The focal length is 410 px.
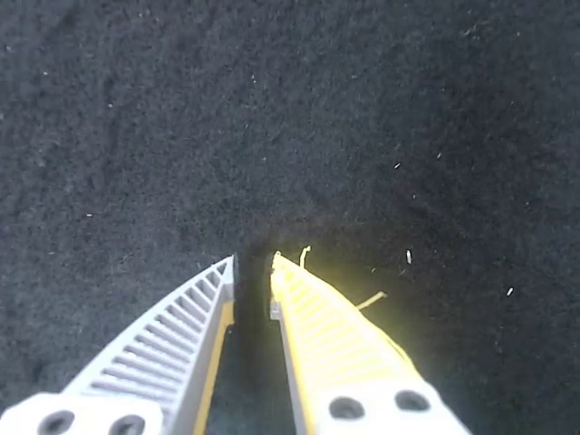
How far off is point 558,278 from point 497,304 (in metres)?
0.024

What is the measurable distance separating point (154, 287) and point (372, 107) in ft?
0.311

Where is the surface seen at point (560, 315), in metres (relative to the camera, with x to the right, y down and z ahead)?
(0.095, 0.035, 0.140)

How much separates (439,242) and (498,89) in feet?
0.192

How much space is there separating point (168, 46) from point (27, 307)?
3.76 inches

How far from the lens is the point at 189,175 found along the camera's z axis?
0.136 metres

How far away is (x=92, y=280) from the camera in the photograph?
13.2cm

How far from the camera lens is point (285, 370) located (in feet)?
0.435

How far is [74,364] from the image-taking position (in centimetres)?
13.0

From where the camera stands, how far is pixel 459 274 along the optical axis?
0.139 m

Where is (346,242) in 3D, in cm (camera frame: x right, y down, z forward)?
(2.2, 1.0, 13.8)

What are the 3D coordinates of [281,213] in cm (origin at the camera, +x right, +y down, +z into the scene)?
(0.1, 0.1, 13.7)

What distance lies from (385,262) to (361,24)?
0.083m

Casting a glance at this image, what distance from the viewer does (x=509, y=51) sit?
0.147m

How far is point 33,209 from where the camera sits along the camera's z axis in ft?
0.435

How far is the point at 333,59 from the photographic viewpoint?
0.143 metres

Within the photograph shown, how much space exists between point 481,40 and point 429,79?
2.4 centimetres

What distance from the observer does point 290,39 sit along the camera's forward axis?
14.2 centimetres
